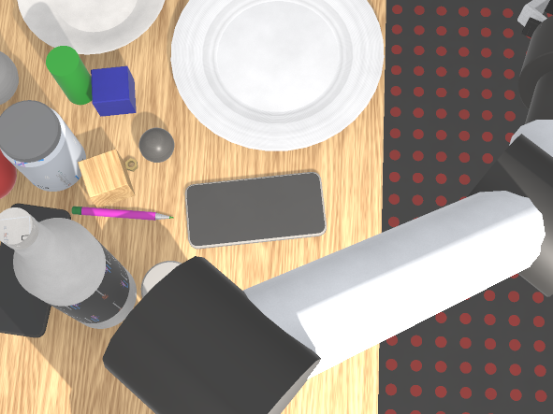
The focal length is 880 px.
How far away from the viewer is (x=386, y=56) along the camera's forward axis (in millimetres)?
1892

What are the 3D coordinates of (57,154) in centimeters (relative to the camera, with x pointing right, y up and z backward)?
(-23.0, 5.5, -93.5)

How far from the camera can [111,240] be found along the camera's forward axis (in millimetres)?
1003

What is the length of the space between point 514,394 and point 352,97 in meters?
0.902

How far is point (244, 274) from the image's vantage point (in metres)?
0.986

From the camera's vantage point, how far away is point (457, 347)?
1716mm

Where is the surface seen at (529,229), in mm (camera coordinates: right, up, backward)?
(165, -15, -574)

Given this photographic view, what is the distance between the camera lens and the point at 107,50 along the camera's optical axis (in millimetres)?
1042

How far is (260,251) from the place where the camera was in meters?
0.992

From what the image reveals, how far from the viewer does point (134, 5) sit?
1.079m

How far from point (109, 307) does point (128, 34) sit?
34.2 centimetres

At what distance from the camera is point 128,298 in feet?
3.115

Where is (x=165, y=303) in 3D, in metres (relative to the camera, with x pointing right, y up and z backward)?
(-0.056, -0.049, -0.449)

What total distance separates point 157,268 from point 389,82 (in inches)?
43.63

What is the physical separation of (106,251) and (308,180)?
0.846 feet

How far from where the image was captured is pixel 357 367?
952 mm

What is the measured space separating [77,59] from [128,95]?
0.227 feet
